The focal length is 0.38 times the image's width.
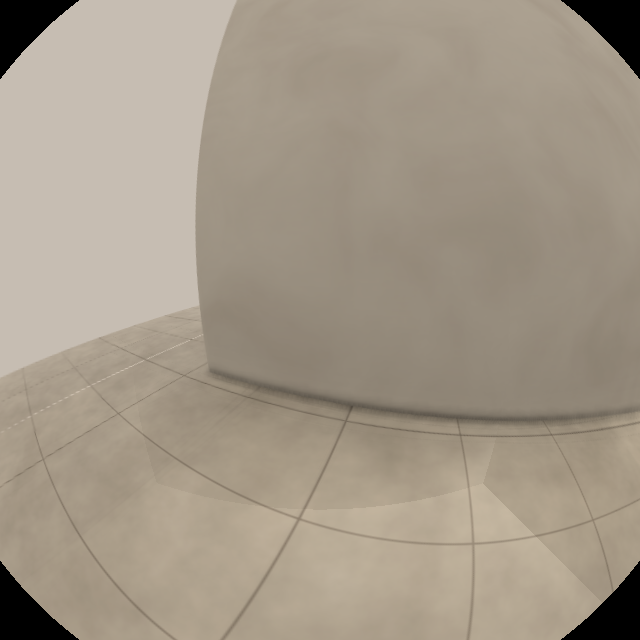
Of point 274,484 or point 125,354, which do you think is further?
point 125,354

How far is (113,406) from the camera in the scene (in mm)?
528

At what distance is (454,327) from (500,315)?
121 mm

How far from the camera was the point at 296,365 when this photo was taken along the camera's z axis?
670 mm

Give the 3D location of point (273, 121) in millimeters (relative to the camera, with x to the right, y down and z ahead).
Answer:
(-130, -556, 507)

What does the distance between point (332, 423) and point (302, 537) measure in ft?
1.036

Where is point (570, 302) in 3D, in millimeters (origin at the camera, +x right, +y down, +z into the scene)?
(622, -43, 366)

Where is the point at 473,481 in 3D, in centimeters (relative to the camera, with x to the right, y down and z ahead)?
(30.8, 32.4, 33.8)

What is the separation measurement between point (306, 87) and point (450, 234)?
560 mm

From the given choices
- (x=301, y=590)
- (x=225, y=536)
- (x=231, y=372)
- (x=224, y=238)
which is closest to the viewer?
(x=301, y=590)

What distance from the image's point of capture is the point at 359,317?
1.881ft

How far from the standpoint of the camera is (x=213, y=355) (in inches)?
30.87

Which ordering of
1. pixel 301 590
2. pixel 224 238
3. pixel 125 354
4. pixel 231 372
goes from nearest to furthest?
pixel 301 590 → pixel 224 238 → pixel 231 372 → pixel 125 354

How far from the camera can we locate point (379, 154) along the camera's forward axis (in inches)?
17.89

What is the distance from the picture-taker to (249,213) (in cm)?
60.2

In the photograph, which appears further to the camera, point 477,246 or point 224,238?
point 224,238

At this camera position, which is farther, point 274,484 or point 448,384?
point 448,384

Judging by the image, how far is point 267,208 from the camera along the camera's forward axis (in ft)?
1.907

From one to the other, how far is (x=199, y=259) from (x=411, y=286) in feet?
2.099

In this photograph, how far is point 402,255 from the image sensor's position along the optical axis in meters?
0.502

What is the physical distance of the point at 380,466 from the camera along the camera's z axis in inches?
16.64

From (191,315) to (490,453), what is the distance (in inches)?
73.88

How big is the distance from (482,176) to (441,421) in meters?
0.611
